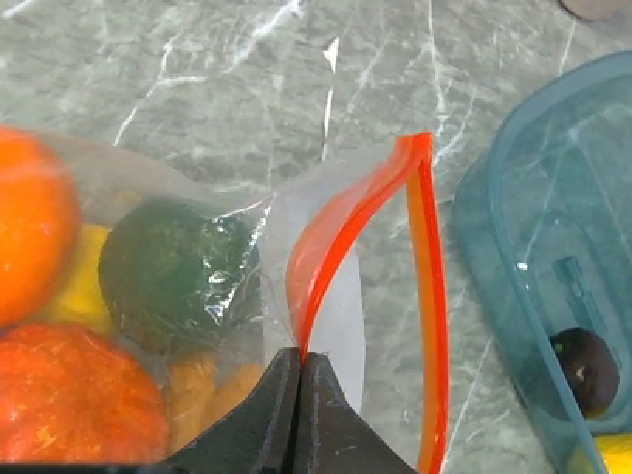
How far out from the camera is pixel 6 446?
19.8cm

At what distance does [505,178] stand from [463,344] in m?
0.14

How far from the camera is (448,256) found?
0.44 m

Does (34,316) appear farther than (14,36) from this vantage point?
No

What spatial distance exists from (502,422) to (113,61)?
35.4 cm

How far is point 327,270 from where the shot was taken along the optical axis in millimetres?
144

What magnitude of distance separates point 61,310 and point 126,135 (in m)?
0.14

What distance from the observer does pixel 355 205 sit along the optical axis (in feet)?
0.51

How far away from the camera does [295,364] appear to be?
130mm

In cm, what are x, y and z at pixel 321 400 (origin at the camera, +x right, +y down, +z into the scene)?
(0.1, 2.9, 10.6)

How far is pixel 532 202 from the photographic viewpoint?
48.7 centimetres

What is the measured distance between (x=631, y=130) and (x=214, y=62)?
1.296 feet

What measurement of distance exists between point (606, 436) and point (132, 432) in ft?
1.26

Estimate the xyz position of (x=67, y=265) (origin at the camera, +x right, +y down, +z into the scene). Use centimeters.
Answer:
(-9.7, 1.2, 23.9)

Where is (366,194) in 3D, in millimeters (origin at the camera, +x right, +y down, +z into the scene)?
(13, -11, 158)

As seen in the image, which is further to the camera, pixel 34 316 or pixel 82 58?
pixel 82 58

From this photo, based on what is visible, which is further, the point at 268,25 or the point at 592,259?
the point at 592,259

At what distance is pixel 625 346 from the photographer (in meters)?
0.51

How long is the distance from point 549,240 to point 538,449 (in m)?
0.17

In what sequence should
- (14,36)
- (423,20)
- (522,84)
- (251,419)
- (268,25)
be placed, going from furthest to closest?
1. (522,84)
2. (423,20)
3. (268,25)
4. (14,36)
5. (251,419)

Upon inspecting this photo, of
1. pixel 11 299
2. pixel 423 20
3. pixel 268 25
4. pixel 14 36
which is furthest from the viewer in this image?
pixel 423 20

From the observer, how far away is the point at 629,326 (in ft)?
1.69

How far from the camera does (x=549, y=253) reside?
0.48 metres
